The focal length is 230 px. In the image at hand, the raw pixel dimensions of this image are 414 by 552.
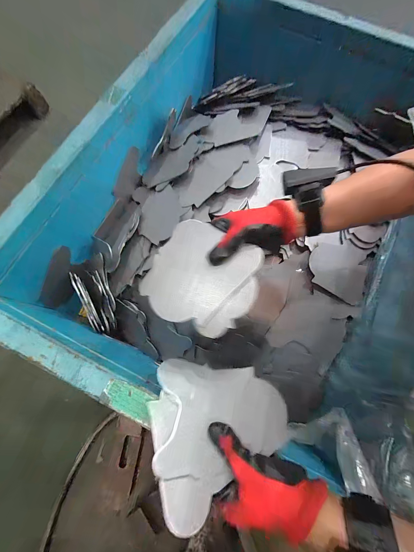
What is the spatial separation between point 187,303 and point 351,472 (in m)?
0.312

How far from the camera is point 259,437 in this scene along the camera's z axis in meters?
0.275

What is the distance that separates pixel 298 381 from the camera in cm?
48.8

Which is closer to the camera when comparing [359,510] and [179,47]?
[359,510]

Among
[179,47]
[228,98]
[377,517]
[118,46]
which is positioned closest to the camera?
[377,517]

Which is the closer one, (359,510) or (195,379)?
(359,510)

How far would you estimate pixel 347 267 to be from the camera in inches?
21.93

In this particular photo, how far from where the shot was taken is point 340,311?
533 millimetres

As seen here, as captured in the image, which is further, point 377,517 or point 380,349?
point 380,349

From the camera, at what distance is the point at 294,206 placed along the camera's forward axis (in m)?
0.307

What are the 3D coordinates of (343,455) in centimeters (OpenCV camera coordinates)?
(19.2, 25.2, 32.4)

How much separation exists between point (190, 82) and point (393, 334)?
85.3 centimetres

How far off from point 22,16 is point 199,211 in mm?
1232

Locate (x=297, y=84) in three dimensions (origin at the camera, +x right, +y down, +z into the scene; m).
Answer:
(0.277, -0.588, 0.708)

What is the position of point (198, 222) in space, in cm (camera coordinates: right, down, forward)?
(-1.3, -7.9, 33.7)

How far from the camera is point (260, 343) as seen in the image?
0.523m

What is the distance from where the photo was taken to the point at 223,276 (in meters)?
0.309

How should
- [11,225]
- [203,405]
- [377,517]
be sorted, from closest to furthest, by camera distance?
[377,517] → [203,405] → [11,225]

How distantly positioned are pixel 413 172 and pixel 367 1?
3.298 ft

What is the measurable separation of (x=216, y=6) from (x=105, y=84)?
73.4 cm

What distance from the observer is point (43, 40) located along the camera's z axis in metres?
1.015

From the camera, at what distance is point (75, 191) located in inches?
21.41

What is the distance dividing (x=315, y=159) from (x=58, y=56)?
1283 millimetres
